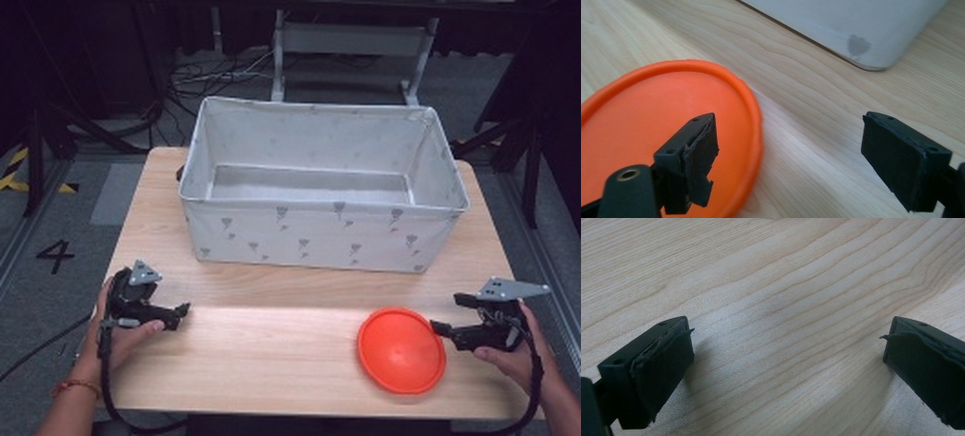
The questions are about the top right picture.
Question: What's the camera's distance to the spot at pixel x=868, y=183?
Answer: About 13.2 centimetres

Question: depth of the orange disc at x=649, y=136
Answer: About 15.9 centimetres

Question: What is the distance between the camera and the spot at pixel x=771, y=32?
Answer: About 21.3 centimetres

